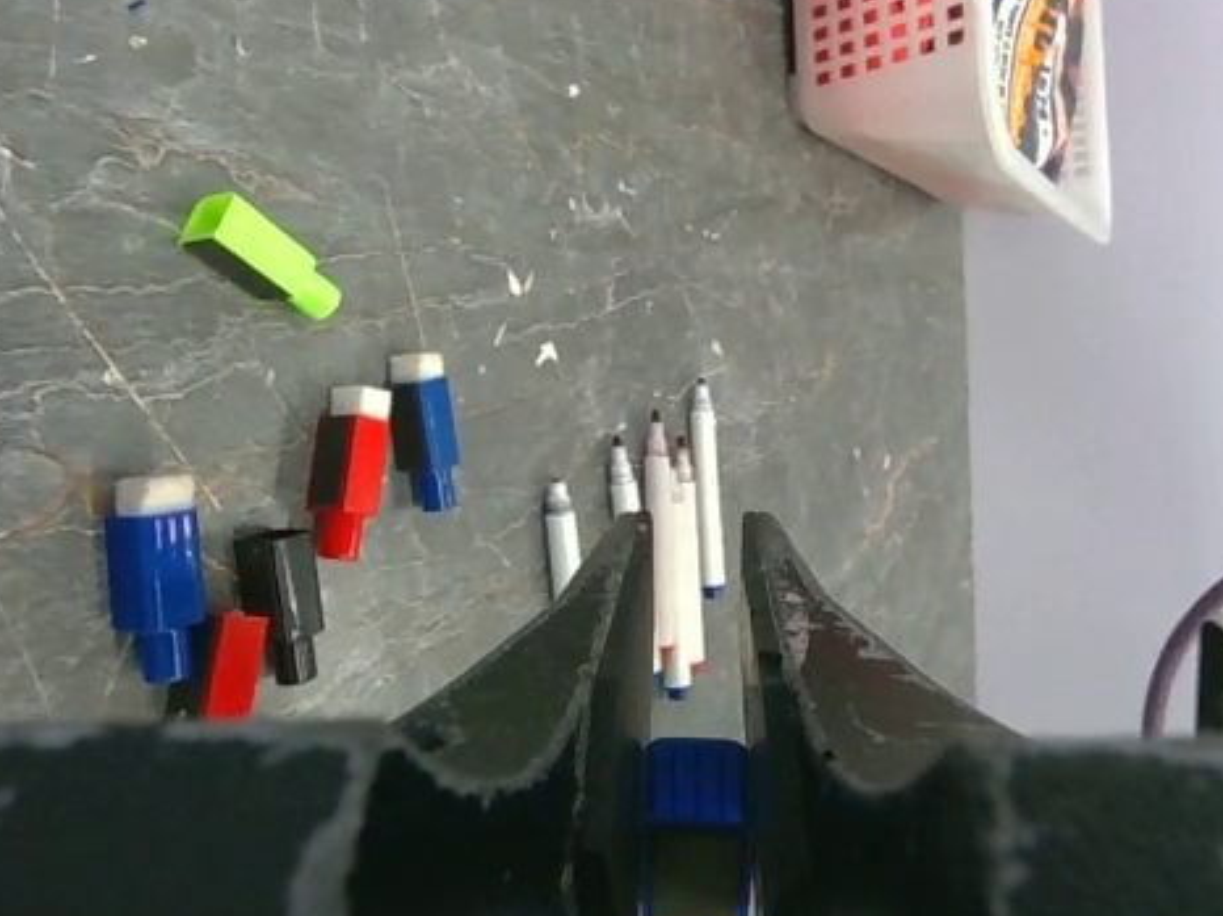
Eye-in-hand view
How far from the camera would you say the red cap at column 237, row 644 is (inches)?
approximately 8 inches
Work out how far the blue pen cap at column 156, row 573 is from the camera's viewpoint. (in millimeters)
approximately 194 millimeters
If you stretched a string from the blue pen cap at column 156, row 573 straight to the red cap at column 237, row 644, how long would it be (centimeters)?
approximately 2 centimeters
